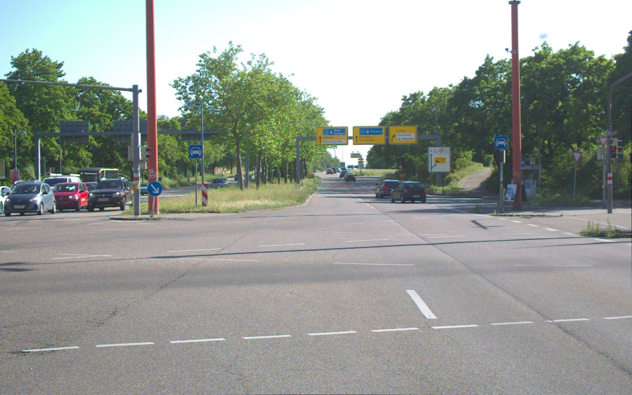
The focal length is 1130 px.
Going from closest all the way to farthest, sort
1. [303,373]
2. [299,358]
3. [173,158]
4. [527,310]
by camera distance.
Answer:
1. [303,373]
2. [299,358]
3. [527,310]
4. [173,158]

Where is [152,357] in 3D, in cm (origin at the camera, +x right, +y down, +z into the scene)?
(-141, 143, 988)

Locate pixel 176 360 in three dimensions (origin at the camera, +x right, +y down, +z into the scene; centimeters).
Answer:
(-118, 143, 972)

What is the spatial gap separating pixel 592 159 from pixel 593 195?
1414 centimetres

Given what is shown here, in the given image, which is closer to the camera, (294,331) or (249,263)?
(294,331)

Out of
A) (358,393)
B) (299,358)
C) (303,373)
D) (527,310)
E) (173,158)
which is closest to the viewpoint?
(358,393)

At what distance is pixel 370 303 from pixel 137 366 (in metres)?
5.03

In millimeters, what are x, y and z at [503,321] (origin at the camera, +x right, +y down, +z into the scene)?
(2105, 1403, 12497)

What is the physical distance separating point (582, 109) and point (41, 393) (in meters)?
69.9

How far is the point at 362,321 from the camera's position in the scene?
1228 cm

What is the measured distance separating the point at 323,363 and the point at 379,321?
9.13 feet

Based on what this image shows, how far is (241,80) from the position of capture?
262 ft

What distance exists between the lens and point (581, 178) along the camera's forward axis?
78.0m

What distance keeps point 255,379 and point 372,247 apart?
16.3m

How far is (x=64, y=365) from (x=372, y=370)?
8.56 ft

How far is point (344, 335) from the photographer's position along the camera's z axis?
11393mm

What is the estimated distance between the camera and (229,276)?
17.6 metres

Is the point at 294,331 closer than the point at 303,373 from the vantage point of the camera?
No

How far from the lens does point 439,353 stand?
10.2m

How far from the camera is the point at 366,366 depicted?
954 cm

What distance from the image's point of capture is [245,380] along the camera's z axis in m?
8.87

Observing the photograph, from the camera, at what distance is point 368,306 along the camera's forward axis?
45.2 ft

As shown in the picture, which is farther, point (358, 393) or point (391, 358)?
point (391, 358)
